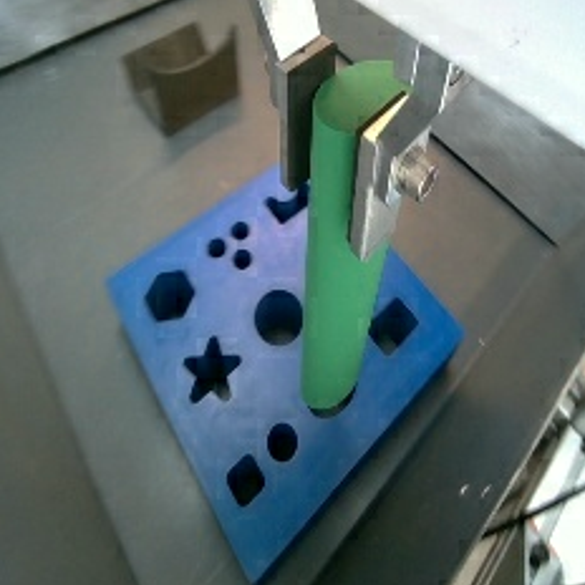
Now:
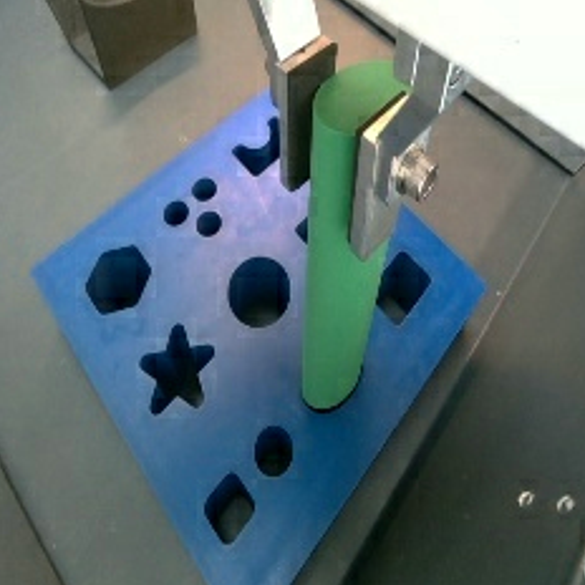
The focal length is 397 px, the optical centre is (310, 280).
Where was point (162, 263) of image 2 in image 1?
[204, 287]
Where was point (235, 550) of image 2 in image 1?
[248, 512]
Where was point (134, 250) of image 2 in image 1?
[183, 274]
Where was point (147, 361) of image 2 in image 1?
[189, 362]
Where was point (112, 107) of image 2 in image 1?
[168, 153]
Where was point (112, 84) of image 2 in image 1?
[169, 134]
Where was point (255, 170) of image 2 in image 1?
[282, 218]
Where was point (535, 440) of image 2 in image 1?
[480, 451]
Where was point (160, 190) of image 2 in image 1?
[205, 227]
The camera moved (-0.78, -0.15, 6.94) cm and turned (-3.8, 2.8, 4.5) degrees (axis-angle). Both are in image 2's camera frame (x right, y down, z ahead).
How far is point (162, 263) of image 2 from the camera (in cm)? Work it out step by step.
In image 1: (204, 287)
Lens distortion: small
With the camera's turn undone = (204, 287) rotated by (3.8, -2.8, -4.5) degrees = (183, 270)
Shift in x = 183 - 162 = 21 px
Pixels from centre = 183 - 310 = -127 px
Depth = (focal length · move right - pixels from centre · move ahead) / shift = (397 · (-0.78) - (-127) · 6.94) / 21 = (-309.66 - (-881.38)) / 21 = 571.72 / 21 = 27.2 cm
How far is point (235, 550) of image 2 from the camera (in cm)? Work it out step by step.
In image 1: (248, 512)
Lens distortion: small, but non-square pixels can throw off triangulation
Depth ≈ 20.8 cm
